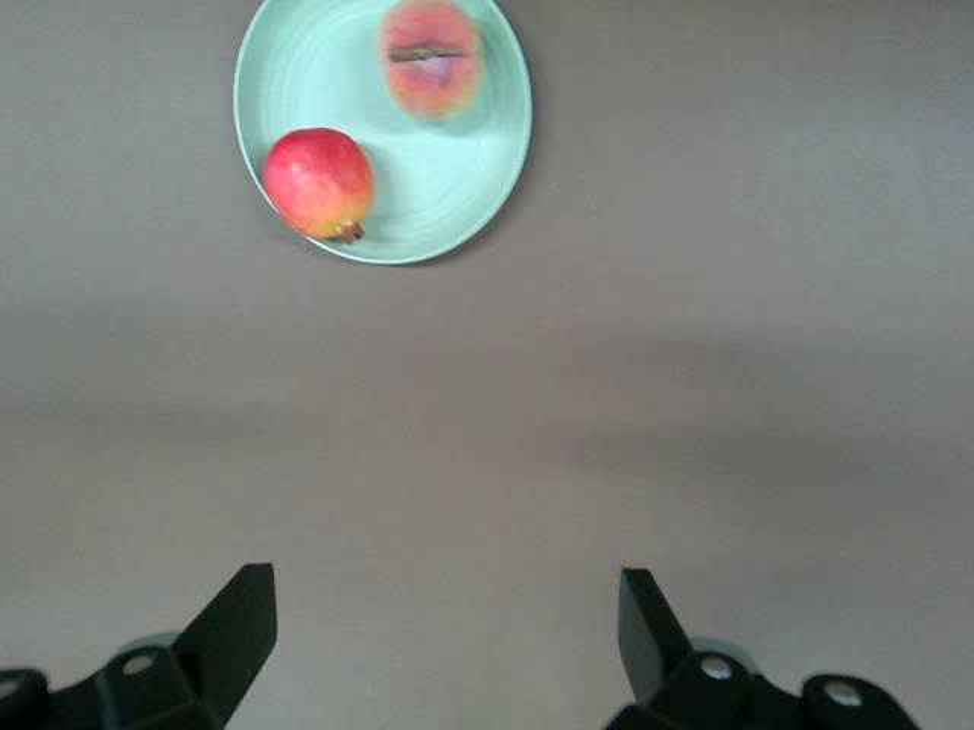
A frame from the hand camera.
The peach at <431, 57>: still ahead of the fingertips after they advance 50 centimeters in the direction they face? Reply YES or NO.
NO
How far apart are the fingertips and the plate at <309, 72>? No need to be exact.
The gap from the gripper tips to the plate at <309, 72> is around 44 centimeters.
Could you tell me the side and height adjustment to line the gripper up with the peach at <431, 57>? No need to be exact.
The alignment correction needed for the peach at <431, 57> in the gripper's frame is 3 centimeters to the left and 24 centimeters up.
